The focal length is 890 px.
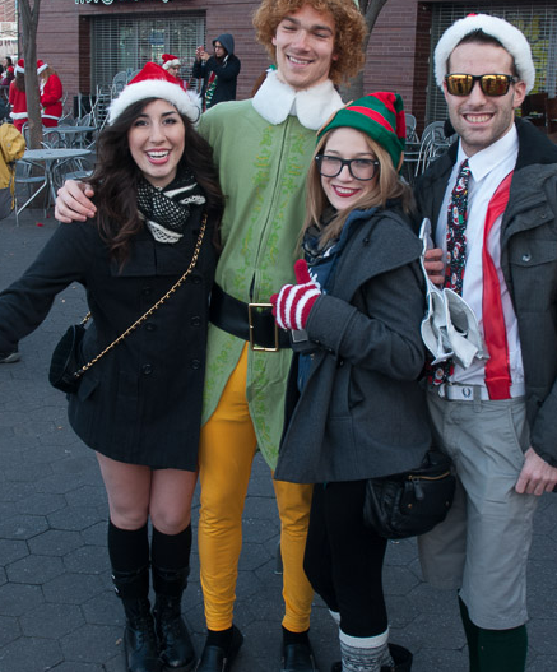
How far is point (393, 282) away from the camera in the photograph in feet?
6.98

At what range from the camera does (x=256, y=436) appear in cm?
259

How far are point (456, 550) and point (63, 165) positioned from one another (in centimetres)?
934

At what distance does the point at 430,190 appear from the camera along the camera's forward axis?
2293 mm

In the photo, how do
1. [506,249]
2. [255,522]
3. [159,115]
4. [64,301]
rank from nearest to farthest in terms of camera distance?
[506,249], [159,115], [255,522], [64,301]

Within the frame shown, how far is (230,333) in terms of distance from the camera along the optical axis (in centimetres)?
257

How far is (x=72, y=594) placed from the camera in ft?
10.7

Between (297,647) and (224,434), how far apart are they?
0.76 meters

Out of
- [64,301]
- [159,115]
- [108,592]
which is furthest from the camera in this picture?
[64,301]

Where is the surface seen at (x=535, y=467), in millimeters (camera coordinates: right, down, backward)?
(597, 304, -2050)

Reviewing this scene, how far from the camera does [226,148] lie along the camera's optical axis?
260 centimetres

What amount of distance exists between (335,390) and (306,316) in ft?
0.73

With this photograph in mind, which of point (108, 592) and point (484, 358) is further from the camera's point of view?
point (108, 592)

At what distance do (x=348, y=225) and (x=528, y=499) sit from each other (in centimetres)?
79

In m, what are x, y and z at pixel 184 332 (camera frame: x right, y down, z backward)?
(-0.27, -0.01, -2.53)

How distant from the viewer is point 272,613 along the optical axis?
125 inches

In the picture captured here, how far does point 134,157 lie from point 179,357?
571mm

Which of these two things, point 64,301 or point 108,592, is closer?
point 108,592

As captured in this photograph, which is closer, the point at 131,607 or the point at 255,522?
the point at 131,607

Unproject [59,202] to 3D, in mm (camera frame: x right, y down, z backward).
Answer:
(-611, -373, -2493)

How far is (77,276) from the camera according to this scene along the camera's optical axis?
247 centimetres

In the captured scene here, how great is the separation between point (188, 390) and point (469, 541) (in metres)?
0.89

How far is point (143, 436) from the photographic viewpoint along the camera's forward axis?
2.55 metres
